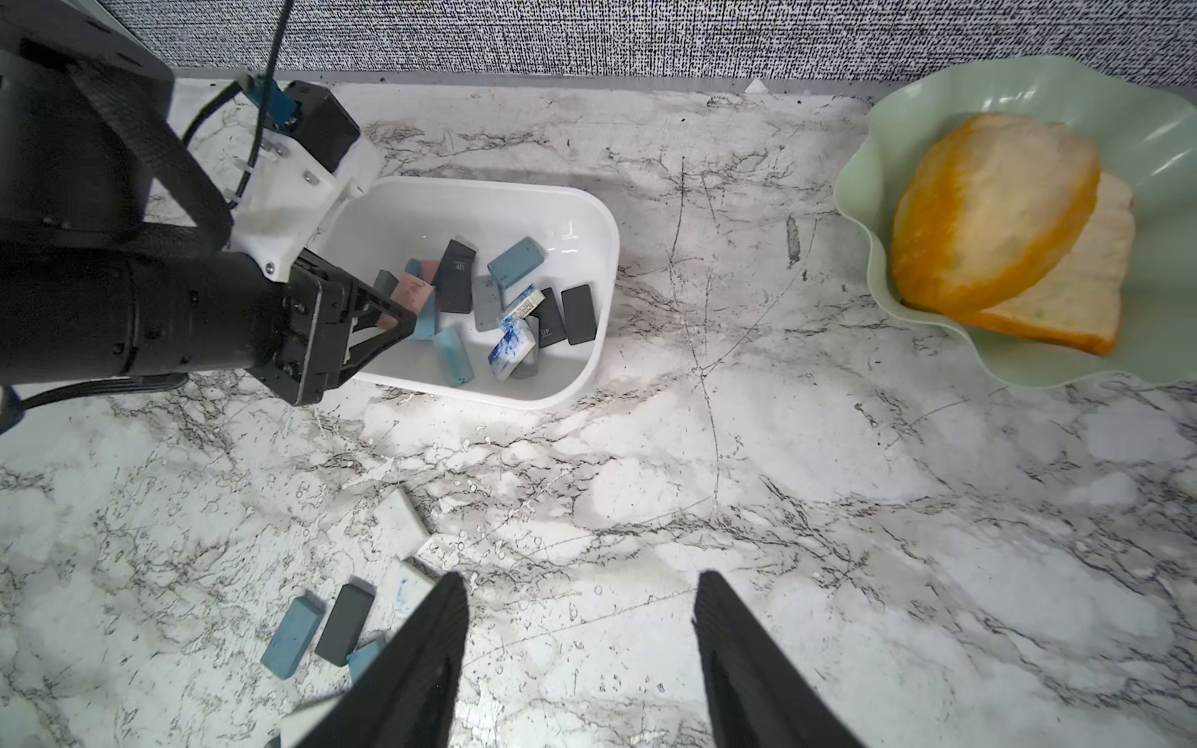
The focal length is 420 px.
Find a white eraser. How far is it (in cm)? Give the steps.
Location: (401, 523)
Endpoints: (384, 499), (416, 552)
Size in the image = √((416 - 384)² + (552 - 499)²) = 62 px
Real size ≈ 4.8 cm
Depth = focal length · real size / size in the image = 420 · 4.8 / 62 = 32.5 cm
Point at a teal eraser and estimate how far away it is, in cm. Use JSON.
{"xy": [301, 621], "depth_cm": 31.5}
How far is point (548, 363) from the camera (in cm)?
35.2
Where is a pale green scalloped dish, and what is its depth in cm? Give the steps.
Location: (904, 133)
Endpoints: (1015, 58), (1015, 384)
Size in the image = 384 - 58 = 326 px
Real size ≈ 22.4 cm
Depth = focal length · real size / size in the image = 420 · 22.4 / 326 = 28.9 cm
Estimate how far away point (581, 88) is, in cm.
44.4
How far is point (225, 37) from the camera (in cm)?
51.2
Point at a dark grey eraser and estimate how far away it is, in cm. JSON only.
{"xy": [351, 609], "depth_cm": 31.3}
